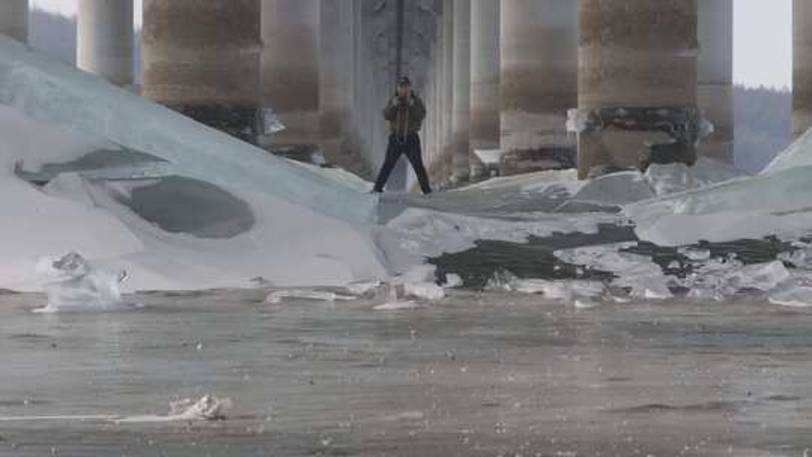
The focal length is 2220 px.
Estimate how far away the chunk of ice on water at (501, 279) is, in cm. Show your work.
Endpoints: (487, 279), (518, 280)
Physical size ≈ 21.4 cm
Size in the image = √((518 − 487)² + (280 − 279)²) = 31 px
Depth = focal length × physical size / size in the image = 2220 × 21.4 / 31 = 1532.5 cm
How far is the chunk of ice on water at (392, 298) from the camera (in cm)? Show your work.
Endpoints: (373, 306), (417, 305)
Physical size ≈ 26.4 cm
Size in the image = √((417 − 373)² + (306 − 305)²) = 44 px
Depth = focal length × physical size / size in the image = 2220 × 26.4 / 44 = 1332.0 cm
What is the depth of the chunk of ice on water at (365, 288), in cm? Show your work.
Endpoints: (344, 288), (381, 284)
Physical size ≈ 24.4 cm
Size in the image = √((381 − 344)² + (288 − 284)²) = 37 px
Depth = focal length × physical size / size in the image = 2220 × 24.4 / 37 = 1464.0 cm
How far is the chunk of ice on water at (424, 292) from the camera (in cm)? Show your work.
Endpoints: (404, 291), (445, 291)
Physical size ≈ 26.4 cm
Size in the image = 445 − 404 = 41 px
Depth = focal length × physical size / size in the image = 2220 × 26.4 / 41 = 1429.5 cm
